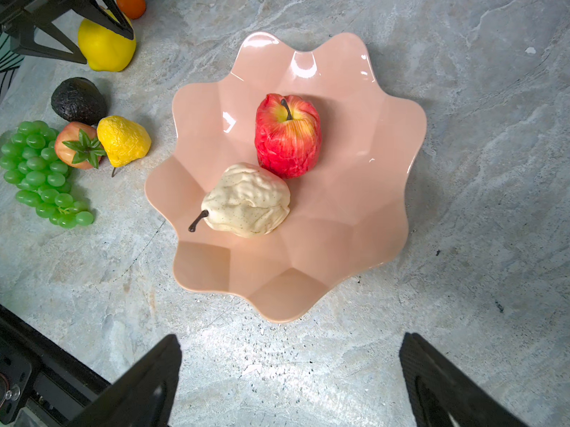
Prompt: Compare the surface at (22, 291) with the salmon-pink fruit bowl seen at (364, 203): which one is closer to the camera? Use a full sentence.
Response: In this photo, of the surface at (22, 291) and the salmon-pink fruit bowl seen at (364, 203), the one closer to the camera is the salmon-pink fruit bowl seen at (364, 203).

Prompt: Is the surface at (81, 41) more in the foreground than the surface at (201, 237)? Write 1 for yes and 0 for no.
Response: 0

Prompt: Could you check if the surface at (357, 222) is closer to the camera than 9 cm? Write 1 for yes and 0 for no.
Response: 0

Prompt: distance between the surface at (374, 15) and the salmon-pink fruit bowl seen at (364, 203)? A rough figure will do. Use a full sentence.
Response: The salmon-pink fruit bowl seen at (364, 203) lies at a distance from the surface at (374, 15) of about 23 cm.

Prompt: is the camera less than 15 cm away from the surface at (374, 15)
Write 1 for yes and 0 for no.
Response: 0

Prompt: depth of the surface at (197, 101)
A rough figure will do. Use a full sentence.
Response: From the lens, the surface at (197, 101) is about 26 cm away.

